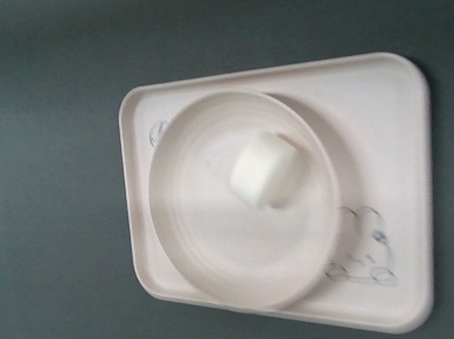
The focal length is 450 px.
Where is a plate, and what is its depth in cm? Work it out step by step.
Position in the image: (250, 256)
Edge pixels: (244, 91), (244, 308)
Apparent size = 308 - 91 = 217 px
True size ~ 20.0 cm
Distance from the camera = focal length * true size / apparent size = 450 * 20.0 / 217 = 41.5 cm
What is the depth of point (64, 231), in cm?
53.4
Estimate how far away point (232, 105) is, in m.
0.406
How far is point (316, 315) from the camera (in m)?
0.397
